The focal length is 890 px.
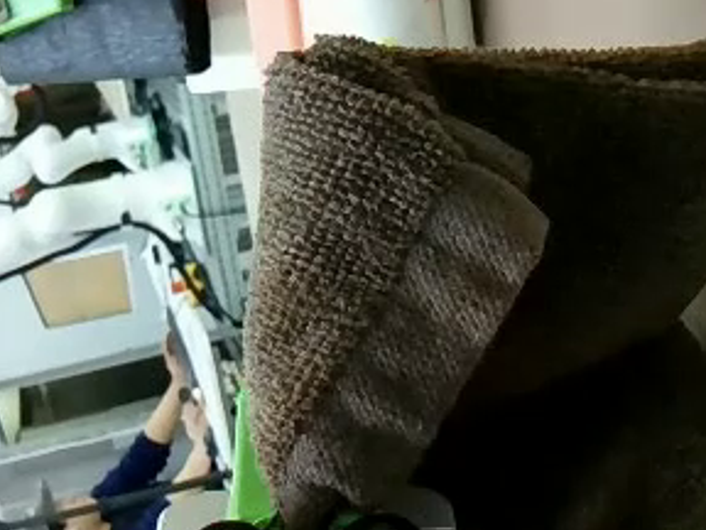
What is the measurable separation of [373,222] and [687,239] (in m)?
0.073

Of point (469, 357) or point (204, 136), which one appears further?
point (204, 136)

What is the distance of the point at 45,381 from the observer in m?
5.262

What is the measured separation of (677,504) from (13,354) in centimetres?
555.3

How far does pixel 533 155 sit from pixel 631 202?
23 millimetres

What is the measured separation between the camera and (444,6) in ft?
0.908

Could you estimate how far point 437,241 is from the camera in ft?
0.372

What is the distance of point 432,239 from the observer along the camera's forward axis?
0.371 feet

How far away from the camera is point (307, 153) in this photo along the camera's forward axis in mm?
114

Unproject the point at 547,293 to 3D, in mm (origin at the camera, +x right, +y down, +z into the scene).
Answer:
(34, 5, 154)

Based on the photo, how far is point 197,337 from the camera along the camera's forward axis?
2.388 meters

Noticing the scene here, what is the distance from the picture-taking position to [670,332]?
0.198 meters

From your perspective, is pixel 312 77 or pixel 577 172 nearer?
pixel 312 77

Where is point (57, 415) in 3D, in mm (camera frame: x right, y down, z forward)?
(-1759, 934, 5144)

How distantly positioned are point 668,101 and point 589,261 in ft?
0.104

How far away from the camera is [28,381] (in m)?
5.233

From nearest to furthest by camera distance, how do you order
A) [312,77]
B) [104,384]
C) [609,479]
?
[312,77]
[609,479]
[104,384]

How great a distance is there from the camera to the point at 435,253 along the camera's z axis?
114mm

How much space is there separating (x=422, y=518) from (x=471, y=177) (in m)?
0.046

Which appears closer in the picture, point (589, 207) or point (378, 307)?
point (378, 307)

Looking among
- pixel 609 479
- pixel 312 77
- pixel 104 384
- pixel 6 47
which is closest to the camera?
pixel 312 77

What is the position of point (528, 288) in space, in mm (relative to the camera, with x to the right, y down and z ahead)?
(30, 4, 152)
